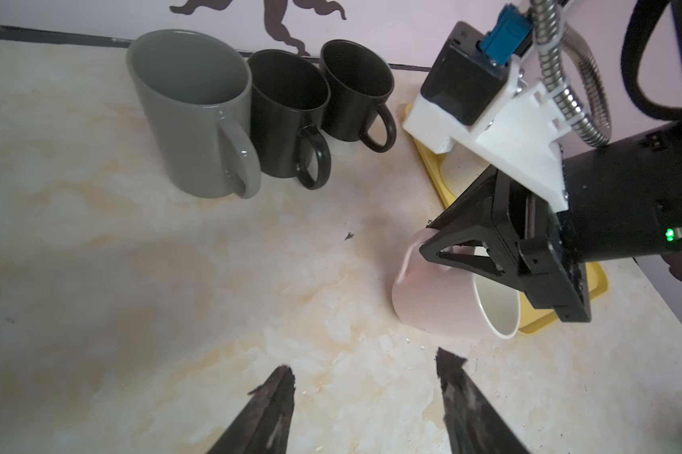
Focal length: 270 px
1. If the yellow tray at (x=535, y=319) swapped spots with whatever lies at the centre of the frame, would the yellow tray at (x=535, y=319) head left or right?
Left
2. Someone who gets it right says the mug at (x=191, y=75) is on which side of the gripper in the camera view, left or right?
Left
